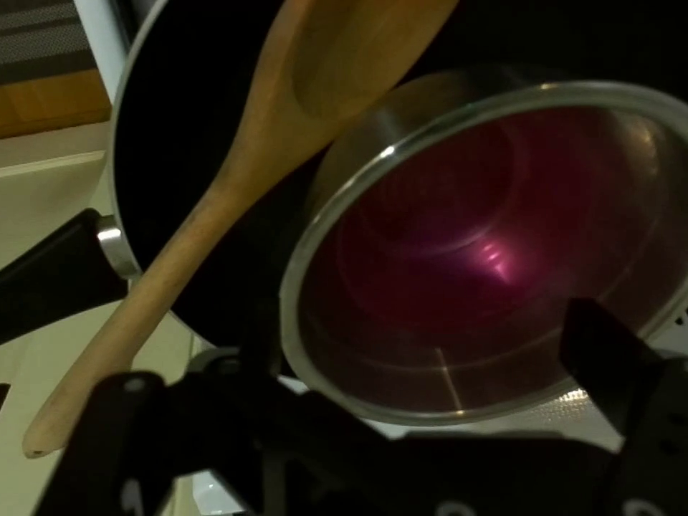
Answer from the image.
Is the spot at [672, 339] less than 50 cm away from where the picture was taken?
yep
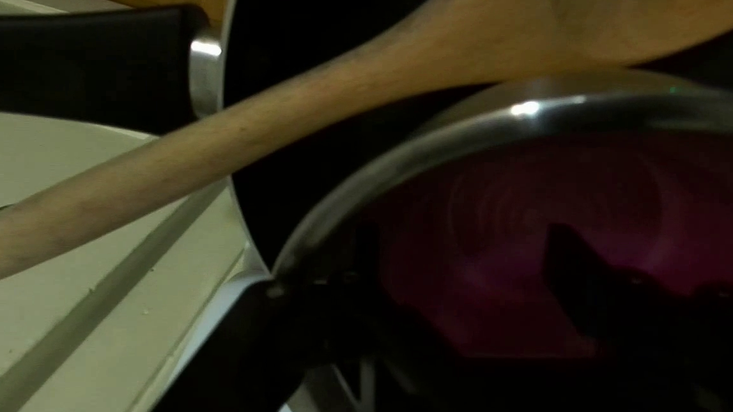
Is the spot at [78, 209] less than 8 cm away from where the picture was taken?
nope
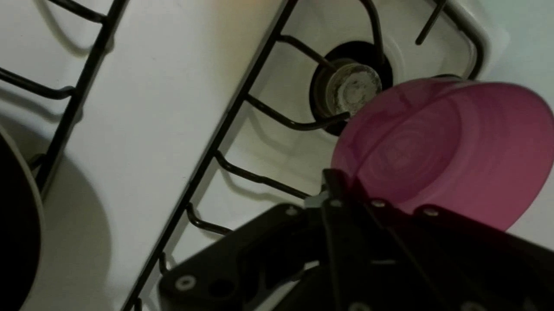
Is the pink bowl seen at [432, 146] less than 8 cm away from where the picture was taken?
nope
